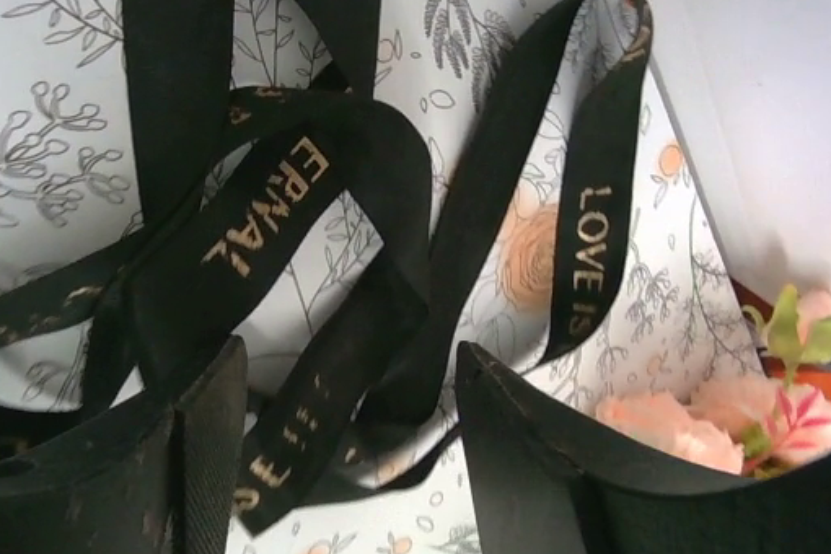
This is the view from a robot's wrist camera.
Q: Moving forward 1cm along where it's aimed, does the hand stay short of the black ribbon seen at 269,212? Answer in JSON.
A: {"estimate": true}
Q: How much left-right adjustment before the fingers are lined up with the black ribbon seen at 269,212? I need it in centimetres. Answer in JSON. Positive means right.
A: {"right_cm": -2.0}
